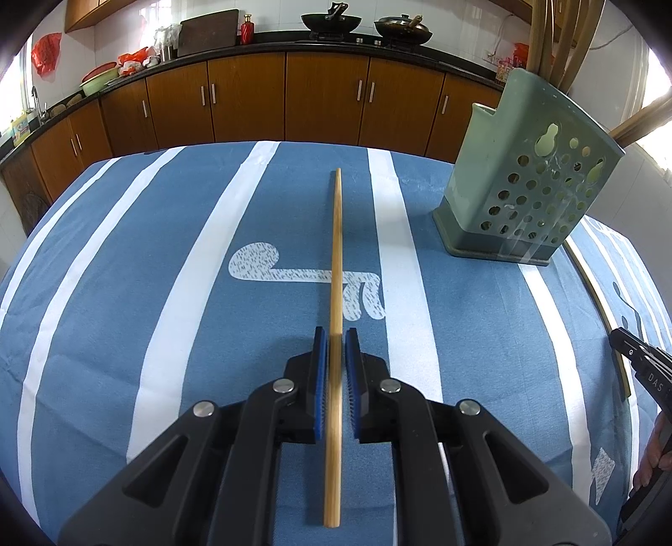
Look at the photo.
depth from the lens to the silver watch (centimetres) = Not in view
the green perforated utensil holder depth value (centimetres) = 12.8
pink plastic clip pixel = Not found
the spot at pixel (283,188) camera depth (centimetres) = 21.8
